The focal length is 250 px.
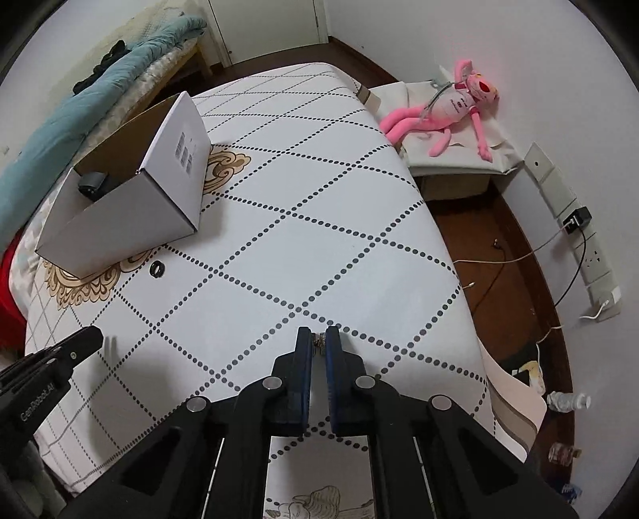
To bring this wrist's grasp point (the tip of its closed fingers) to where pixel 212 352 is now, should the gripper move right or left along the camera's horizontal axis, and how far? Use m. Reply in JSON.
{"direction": "left", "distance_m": 0.065}

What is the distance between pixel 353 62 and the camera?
3.880 ft

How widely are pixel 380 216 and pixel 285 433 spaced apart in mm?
135

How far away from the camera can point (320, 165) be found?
0.591 feet

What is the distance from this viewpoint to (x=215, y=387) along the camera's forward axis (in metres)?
0.125

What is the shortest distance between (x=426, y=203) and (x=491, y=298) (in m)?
0.333

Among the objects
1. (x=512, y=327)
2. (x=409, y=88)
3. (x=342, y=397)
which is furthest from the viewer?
(x=409, y=88)

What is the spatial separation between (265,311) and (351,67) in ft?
5.435

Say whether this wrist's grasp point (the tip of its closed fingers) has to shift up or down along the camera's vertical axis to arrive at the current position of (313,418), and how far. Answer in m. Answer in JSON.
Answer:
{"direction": "down", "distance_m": 0.041}

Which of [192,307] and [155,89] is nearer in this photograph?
[192,307]

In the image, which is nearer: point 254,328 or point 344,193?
point 254,328

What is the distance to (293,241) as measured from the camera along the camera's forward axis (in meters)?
0.156

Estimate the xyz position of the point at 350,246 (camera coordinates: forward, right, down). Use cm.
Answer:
(14.9, 2.0, -1.5)

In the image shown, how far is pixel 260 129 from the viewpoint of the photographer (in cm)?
21.4

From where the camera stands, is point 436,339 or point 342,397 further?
point 436,339

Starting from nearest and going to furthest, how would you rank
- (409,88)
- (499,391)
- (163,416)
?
(163,416), (499,391), (409,88)

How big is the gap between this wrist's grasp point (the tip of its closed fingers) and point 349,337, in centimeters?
1.6

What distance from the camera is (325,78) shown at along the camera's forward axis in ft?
0.815

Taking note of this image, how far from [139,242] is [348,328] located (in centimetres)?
17.1

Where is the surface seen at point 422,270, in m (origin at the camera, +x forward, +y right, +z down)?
(0.137, 0.062, 0.000)

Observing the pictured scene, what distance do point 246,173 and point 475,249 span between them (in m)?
0.646

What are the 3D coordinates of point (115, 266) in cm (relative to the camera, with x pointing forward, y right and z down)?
(17.2, -18.9, -0.5)

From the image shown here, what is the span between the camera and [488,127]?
0.462 metres

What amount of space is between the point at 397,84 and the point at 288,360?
869 mm

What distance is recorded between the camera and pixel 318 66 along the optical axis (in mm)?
276

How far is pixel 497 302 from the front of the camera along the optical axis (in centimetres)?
52.9

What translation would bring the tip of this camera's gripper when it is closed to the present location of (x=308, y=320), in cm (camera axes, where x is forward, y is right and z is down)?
(0.6, -0.6, -0.9)
